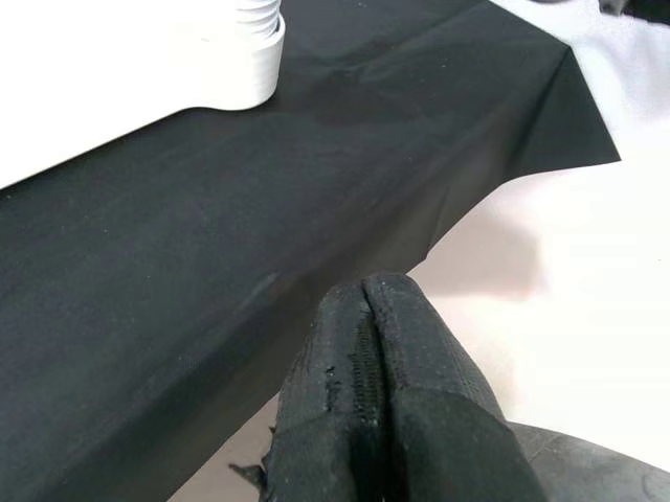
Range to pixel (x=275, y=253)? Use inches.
8.8 inches

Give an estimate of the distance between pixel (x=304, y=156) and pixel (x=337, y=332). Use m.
0.200 metres

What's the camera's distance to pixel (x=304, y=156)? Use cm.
25.8 centimetres

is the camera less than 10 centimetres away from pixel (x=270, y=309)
No

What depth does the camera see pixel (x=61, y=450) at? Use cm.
15.9 centimetres

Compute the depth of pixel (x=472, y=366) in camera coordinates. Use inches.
2.7 inches

